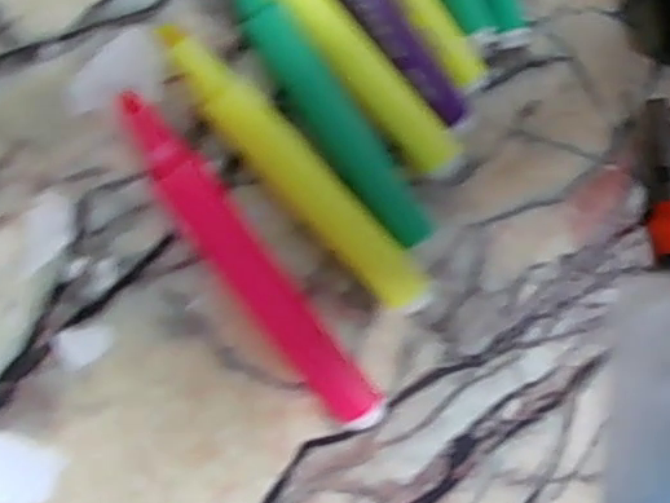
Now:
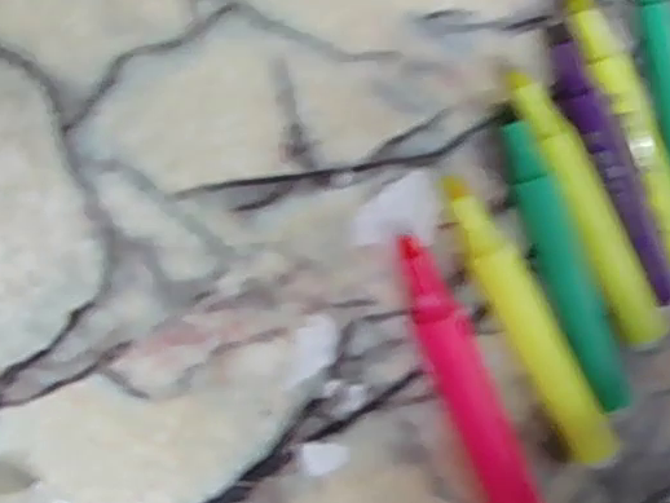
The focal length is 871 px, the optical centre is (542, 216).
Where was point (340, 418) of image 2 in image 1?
[94, 298]
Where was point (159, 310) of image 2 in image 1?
out of view
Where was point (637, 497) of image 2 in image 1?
[480, 340]
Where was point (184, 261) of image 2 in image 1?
out of view
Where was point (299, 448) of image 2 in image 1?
[55, 338]
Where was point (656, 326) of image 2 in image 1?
[448, 149]
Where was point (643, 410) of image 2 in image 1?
[460, 244]
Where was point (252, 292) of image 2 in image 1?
out of view
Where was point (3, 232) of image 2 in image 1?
out of view
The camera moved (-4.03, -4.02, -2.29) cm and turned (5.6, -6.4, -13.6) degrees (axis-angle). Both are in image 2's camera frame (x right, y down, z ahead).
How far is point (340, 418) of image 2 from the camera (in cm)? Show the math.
Match in image 1: (94, 298)
Lens distortion: too large to triangulate
Depth by eye ~ 23.3 cm
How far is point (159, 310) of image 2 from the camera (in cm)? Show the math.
Match in image 1: out of view, so can't triangulate
Depth by eye ~ 19.3 cm
